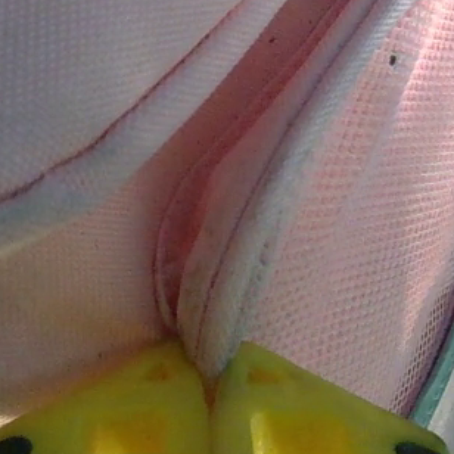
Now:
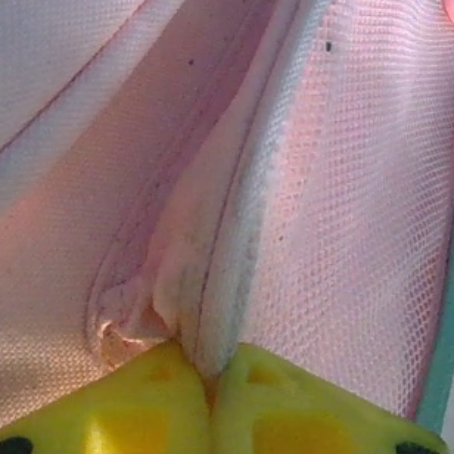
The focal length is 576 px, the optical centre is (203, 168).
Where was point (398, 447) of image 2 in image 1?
on the gripper
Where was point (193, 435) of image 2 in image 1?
on the gripper
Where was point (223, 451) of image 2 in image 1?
on the gripper
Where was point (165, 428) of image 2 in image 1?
on the gripper
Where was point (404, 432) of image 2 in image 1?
on the gripper
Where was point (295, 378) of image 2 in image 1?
on the gripper
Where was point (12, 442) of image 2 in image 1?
on the gripper
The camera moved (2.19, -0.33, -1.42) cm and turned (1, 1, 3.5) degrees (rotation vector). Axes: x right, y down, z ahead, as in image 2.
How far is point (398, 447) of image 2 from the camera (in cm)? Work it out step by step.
Same point in image 1: it moves with the camera, so can't triangulate
Depth by eye ~ 6.1 cm
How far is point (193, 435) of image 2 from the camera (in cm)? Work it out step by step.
Same point in image 1: it moves with the camera, so can't triangulate
Depth by eye ~ 6.4 cm
